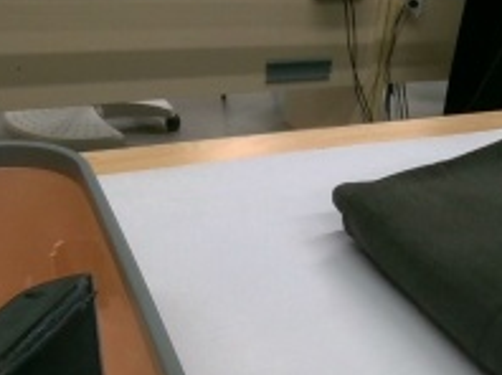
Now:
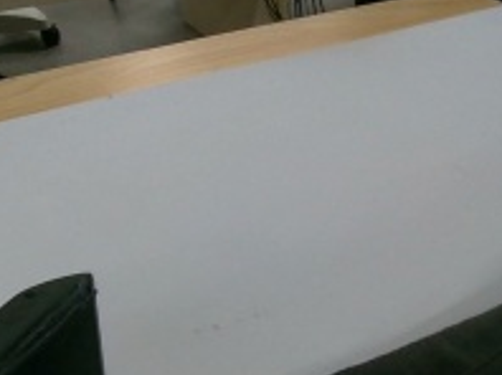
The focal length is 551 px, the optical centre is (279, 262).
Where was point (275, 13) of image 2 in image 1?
[367, 117]
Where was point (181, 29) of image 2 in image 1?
[279, 125]
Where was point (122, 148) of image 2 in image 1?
[335, 174]
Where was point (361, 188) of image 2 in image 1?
hidden
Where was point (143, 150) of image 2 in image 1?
[347, 177]
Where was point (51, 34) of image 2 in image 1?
[174, 121]
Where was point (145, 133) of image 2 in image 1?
[346, 168]
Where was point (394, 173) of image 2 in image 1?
hidden
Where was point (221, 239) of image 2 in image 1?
hidden
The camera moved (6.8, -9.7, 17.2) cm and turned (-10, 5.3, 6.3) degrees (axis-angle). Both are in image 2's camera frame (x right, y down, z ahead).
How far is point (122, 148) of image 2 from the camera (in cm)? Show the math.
Match in image 1: (335, 174)
Lens distortion: small
Without the rotation = (335, 174) rotated by (10, -5.3, -6.3) degrees = (269, 69)
Disparity in x = 269 - 122 = 147 px
Pixels from centre = 269 - 279 = -10 px
Depth = (focal length * move right - pixels from centre * move ahead) / disparity = (551 * 6.8 - (-10) * 17.2) / 147 = (3746.8 - (-172)) / 147 = 3918.8 / 147 = 26.7 cm
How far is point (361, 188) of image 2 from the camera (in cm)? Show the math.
Match in image 1: hidden, so can't triangulate
Depth by eye ≈ 24.9 cm
